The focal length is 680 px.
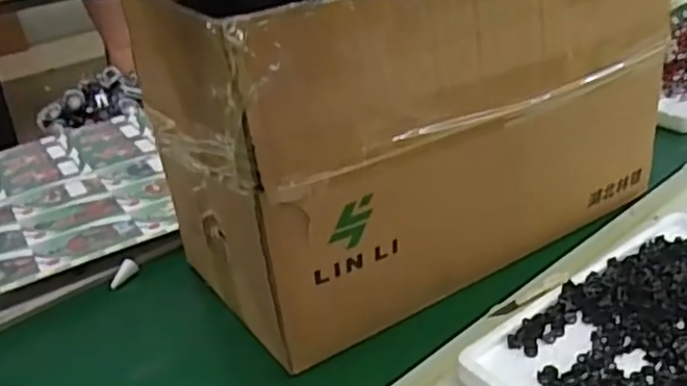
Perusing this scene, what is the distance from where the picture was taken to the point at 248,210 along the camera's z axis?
1.496 ft

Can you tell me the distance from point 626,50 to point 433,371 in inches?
12.35

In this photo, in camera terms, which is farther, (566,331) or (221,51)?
(566,331)

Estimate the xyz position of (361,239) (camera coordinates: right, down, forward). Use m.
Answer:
(0.014, 0.033, 0.479)

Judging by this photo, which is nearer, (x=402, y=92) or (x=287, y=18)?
(x=287, y=18)

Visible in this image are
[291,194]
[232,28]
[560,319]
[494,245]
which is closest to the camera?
[232,28]

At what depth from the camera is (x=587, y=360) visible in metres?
0.444

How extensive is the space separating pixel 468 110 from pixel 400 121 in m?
0.059

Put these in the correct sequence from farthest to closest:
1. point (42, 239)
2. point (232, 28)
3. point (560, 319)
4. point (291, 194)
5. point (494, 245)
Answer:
1. point (42, 239)
2. point (494, 245)
3. point (560, 319)
4. point (291, 194)
5. point (232, 28)

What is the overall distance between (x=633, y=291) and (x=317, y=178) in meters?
0.252

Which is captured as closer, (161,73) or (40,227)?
(161,73)

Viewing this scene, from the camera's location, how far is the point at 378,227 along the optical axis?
0.482 metres

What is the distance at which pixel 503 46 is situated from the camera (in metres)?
0.480

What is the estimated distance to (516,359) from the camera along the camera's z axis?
0.453m

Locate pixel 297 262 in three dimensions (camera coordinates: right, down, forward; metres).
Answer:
(-0.030, 0.047, 0.464)

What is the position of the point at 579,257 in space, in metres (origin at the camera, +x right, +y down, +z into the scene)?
(0.202, 0.055, 0.563)

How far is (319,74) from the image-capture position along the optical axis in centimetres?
41.8

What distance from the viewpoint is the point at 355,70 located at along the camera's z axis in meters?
0.428

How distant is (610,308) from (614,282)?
0.086 feet

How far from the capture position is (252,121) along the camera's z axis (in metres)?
0.411

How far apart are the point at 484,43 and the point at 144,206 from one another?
0.426m

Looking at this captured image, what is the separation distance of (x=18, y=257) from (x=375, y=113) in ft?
1.352

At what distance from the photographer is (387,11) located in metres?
0.429
